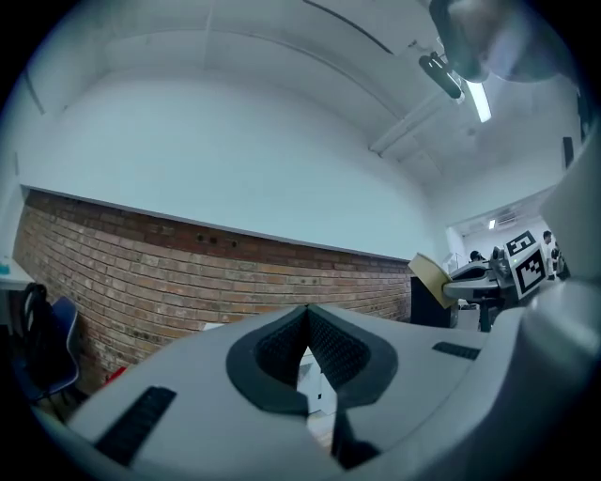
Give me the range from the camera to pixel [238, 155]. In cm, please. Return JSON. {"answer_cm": 78.1}
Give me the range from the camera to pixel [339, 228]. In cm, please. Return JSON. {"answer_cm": 98.4}
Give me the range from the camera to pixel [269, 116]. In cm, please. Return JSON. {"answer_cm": 97.7}
